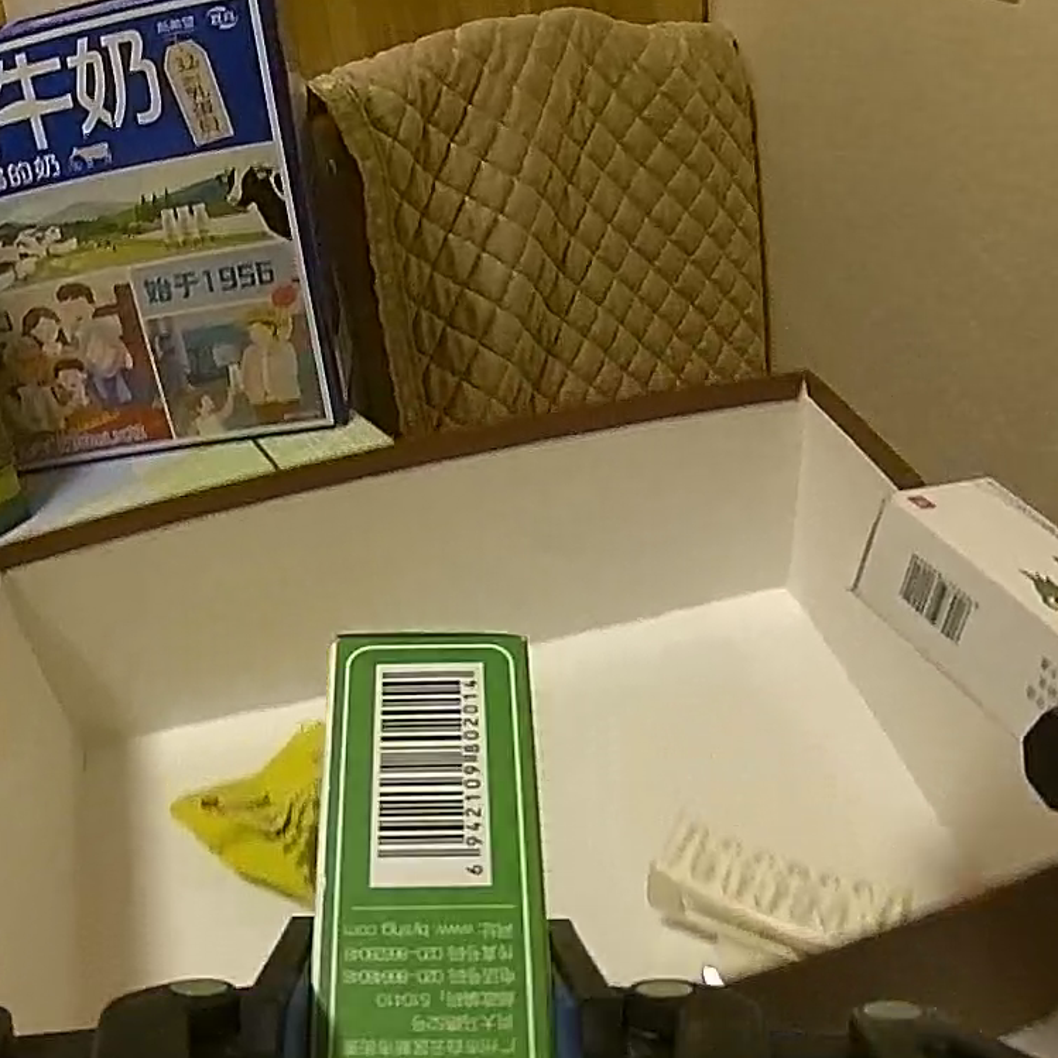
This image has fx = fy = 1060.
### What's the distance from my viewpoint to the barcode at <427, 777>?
Around 0.143 metres

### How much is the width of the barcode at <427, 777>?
Around 0.015 metres

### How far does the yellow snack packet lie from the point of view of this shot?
Around 0.402 metres

